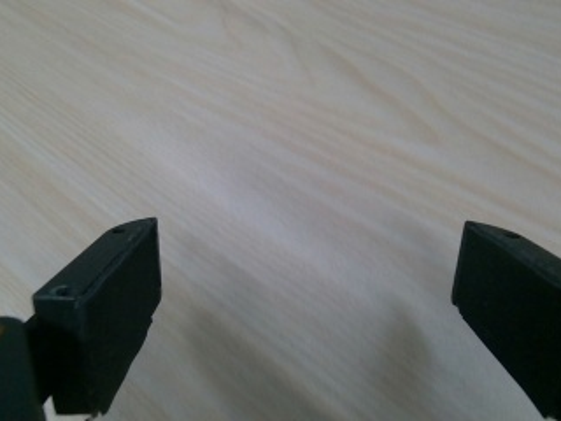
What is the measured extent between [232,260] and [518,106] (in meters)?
0.135

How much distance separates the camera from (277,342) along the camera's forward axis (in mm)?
110

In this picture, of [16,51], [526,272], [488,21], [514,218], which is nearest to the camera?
[526,272]

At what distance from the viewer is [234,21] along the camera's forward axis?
0.591 ft

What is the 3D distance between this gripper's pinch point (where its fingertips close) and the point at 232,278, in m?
0.025

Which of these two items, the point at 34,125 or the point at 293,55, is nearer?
the point at 34,125

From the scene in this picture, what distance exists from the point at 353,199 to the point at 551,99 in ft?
0.338

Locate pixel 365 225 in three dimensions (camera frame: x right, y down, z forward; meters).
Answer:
(0.029, 0.005, 0.130)

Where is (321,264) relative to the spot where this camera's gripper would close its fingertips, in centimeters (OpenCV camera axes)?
(0.8, 0.9, 1.0)

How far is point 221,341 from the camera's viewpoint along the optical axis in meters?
0.110

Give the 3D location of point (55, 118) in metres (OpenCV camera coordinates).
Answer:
(-0.089, -0.036, 0.147)

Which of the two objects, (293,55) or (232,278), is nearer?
(232,278)

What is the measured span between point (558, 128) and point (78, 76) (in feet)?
0.654

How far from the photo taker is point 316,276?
121 mm

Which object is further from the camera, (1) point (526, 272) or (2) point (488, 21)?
(2) point (488, 21)

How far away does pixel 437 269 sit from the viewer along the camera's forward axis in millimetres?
124

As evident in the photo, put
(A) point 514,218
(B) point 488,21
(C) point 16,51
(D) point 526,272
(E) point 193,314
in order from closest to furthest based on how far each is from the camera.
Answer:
(D) point 526,272 < (E) point 193,314 < (A) point 514,218 < (C) point 16,51 < (B) point 488,21

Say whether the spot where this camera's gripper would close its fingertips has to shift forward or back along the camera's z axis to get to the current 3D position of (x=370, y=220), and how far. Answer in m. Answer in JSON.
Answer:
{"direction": "forward", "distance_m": 0.019}

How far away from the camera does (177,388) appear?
4.07 inches

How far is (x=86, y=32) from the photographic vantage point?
0.172m

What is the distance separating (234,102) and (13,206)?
0.292 feet

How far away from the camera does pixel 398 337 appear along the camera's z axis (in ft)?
0.370

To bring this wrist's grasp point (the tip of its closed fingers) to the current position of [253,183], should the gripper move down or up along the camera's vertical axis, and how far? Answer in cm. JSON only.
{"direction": "up", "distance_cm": 1.8}

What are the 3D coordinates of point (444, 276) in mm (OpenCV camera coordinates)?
(52, 21, 123)

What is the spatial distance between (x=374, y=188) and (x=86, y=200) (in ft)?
0.333

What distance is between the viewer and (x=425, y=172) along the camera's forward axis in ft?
0.467

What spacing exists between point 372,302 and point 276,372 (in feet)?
0.118
